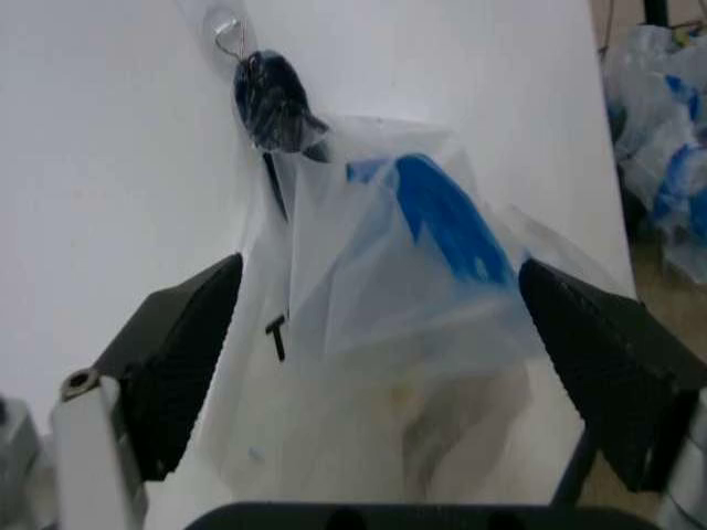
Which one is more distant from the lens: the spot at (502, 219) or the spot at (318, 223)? The spot at (502, 219)
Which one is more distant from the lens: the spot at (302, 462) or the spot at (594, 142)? The spot at (594, 142)
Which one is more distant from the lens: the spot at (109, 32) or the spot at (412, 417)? The spot at (412, 417)
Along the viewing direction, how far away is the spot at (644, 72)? 0.839 m
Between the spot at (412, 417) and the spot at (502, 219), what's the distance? 0.207 m
